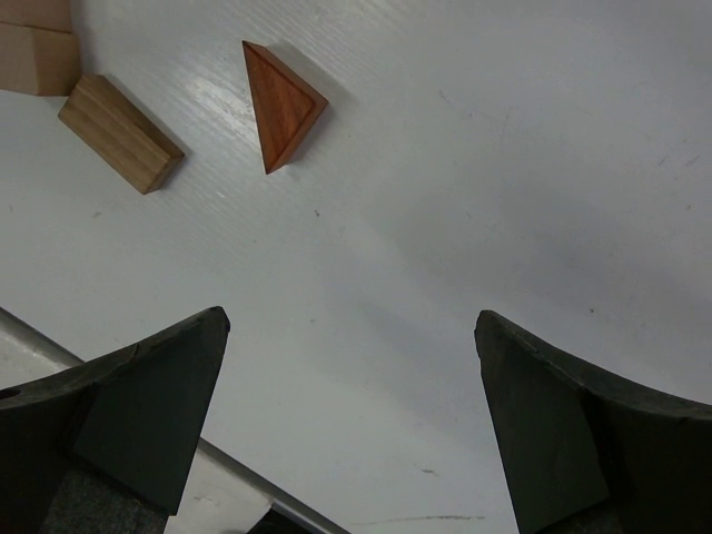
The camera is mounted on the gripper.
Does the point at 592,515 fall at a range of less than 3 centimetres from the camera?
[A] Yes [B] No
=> B
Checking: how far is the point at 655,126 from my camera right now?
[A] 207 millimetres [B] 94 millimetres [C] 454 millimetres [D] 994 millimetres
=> A
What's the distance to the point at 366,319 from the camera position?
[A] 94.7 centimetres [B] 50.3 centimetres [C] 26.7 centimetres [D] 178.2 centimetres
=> C
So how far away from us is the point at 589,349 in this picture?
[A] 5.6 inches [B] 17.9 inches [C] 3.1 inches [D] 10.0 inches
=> D
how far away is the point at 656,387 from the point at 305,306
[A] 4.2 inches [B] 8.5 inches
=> B
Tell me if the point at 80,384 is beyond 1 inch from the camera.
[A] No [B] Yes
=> B
